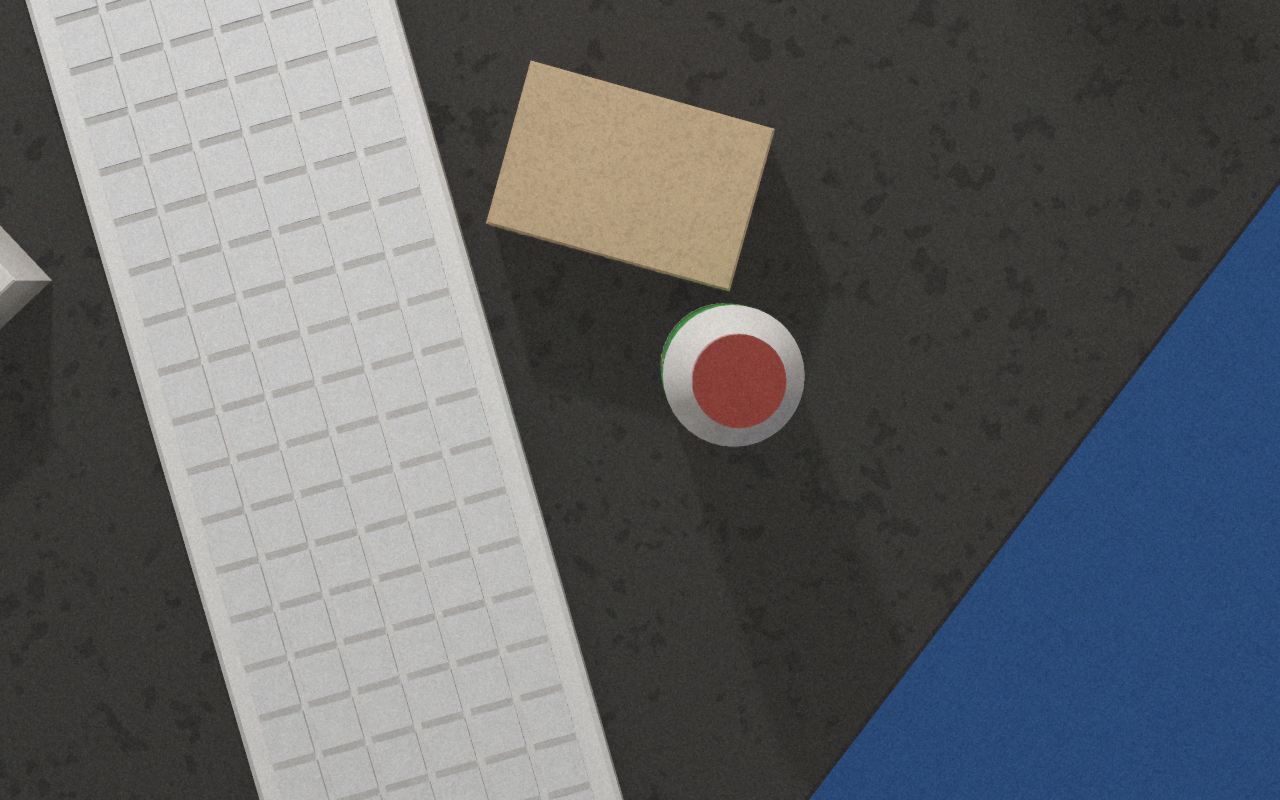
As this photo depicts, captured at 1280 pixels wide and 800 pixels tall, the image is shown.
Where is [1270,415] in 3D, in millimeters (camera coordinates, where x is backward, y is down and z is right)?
(-1777, 12, 488)

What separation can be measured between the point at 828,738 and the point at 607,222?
216mm

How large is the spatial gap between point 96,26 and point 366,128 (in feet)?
0.344

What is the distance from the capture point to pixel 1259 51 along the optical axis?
0.855m

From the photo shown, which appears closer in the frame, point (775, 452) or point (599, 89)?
point (599, 89)

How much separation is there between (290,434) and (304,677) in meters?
0.090

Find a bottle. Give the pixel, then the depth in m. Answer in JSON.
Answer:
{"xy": [732, 374], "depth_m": 0.730}

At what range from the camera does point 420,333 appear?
842 millimetres

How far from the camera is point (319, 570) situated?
850 millimetres

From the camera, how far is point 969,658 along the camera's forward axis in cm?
178.6

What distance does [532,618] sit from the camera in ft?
2.782

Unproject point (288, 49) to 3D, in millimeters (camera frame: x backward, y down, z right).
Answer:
(-837, -128, -128)

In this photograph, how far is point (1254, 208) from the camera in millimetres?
858

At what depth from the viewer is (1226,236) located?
2.815ft

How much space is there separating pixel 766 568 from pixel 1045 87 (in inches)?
8.17

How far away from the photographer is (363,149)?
33.14 inches

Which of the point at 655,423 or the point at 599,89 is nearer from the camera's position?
the point at 599,89

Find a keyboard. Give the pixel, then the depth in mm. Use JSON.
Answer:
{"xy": [325, 398], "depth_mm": 846}
